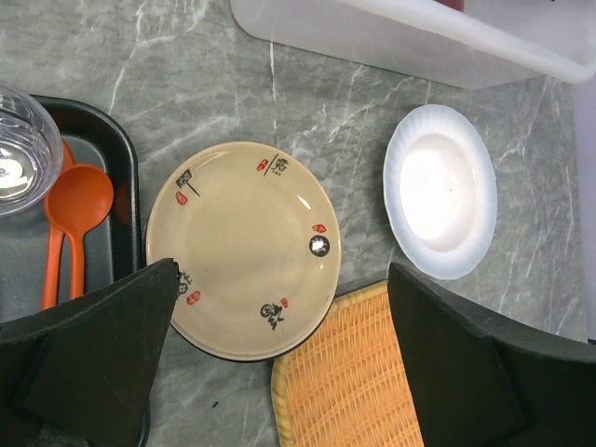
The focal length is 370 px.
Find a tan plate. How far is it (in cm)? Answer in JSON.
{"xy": [243, 216], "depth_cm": 27.5}
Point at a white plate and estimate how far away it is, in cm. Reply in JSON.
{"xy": [440, 185], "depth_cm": 41.6}
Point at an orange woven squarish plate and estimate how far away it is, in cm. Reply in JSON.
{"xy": [340, 388], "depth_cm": 33.0}
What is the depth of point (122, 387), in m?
0.10
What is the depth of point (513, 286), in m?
0.51
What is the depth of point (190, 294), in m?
0.24
